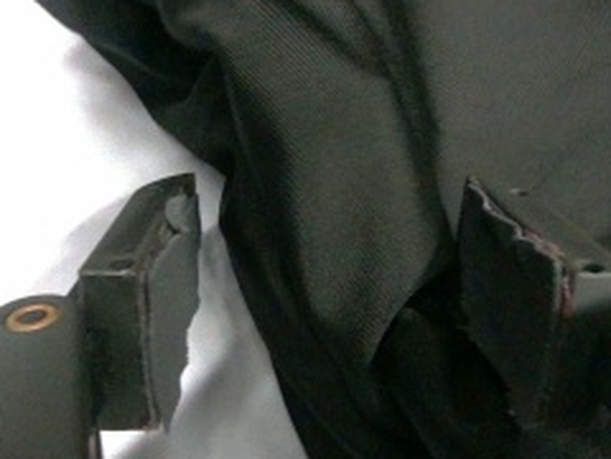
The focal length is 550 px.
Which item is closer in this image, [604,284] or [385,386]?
[604,284]

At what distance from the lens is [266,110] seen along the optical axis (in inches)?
3.55

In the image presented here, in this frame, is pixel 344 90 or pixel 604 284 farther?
pixel 344 90

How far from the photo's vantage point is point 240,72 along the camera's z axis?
0.289 ft

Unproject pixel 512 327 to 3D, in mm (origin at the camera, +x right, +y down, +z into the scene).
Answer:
(30, 14, 83)

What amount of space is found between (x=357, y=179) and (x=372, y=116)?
0.040 ft

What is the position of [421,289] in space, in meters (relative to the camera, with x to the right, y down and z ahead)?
(0.020, 0.010, 0.099)

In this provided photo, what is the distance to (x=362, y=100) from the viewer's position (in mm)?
98

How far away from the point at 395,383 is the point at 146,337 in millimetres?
46

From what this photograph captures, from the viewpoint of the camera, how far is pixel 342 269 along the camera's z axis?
0.095 m

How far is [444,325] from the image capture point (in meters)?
0.099

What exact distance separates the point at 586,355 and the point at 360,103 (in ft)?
0.173

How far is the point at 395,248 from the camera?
0.318 ft

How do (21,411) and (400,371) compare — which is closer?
(21,411)

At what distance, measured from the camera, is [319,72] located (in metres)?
0.095

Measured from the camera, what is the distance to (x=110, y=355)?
2.86 inches

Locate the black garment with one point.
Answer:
(502,49)
